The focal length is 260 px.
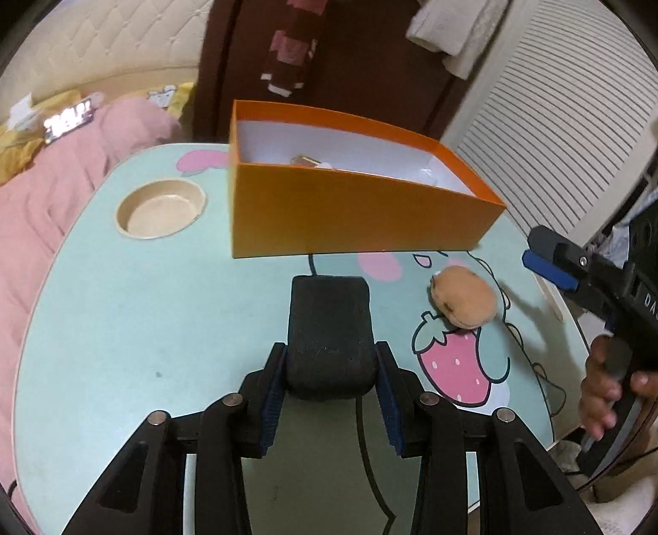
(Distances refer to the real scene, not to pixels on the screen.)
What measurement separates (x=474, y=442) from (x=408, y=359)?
88mm

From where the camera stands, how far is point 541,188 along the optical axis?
1.542ft

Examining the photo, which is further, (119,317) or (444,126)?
(444,126)

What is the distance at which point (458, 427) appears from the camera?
0.06 m

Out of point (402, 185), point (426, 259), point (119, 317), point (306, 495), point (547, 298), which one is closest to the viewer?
point (306, 495)

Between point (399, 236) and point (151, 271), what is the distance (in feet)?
0.58

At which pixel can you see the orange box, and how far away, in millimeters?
(348, 211), 159 millimeters

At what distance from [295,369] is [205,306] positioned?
0.07 m

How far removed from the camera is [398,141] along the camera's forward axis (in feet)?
0.86

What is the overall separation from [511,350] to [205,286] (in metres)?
0.24

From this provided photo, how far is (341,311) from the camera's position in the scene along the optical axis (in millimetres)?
118

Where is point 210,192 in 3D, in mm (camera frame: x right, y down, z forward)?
(-98, -63, 195)

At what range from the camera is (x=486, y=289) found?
16.7cm

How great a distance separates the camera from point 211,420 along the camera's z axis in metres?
0.06

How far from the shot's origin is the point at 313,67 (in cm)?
55.5

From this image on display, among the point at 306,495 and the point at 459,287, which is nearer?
the point at 306,495

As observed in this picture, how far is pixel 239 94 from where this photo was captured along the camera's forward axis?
0.58 metres

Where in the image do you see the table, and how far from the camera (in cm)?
[141, 317], 11.5 cm

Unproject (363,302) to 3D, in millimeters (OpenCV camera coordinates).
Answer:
(16, 17, 123)
